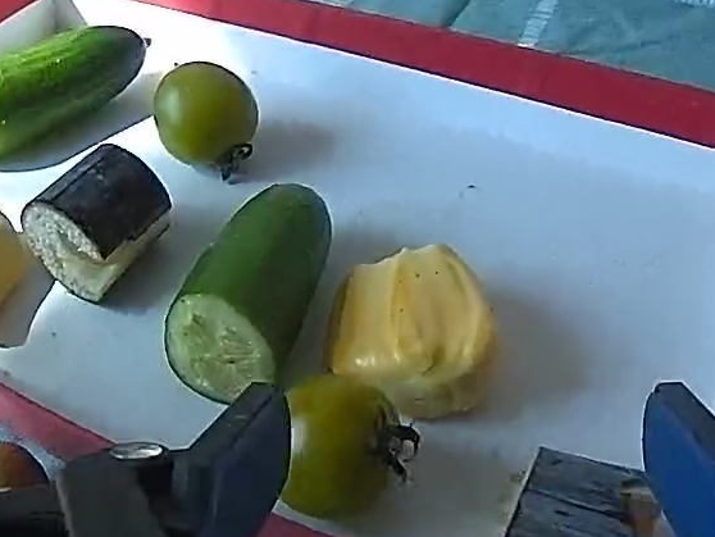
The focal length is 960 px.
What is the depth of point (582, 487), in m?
0.195
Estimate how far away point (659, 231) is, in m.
0.307
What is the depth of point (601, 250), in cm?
30.0
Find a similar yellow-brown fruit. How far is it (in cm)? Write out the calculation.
Location: (415, 330)
Edge pixels: (329, 331), (495, 331)
Apparent size = 495 − 329 = 166 px
Actual size ≈ 4.5 cm
Distance from the camera = focal length × actual size ÷ apparent size = 960 × 4.5 ÷ 166 = 26.0 cm
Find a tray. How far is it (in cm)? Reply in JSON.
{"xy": [615, 208], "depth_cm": 31.4}
